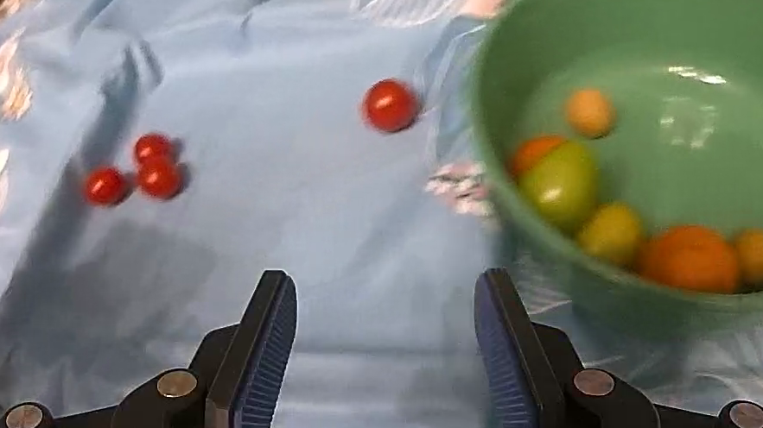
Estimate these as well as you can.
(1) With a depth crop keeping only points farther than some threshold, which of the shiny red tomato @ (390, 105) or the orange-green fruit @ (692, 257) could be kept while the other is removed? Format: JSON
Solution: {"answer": "the shiny red tomato"}
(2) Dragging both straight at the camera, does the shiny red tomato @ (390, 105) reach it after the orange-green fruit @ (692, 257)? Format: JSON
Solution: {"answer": "yes"}
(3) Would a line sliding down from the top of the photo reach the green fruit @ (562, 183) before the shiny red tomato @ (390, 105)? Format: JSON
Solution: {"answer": "no"}
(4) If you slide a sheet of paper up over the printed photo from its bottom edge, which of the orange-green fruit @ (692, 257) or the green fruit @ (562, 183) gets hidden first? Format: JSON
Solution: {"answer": "the orange-green fruit"}
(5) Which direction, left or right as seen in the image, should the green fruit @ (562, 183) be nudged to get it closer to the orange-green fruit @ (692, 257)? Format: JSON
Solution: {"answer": "right"}
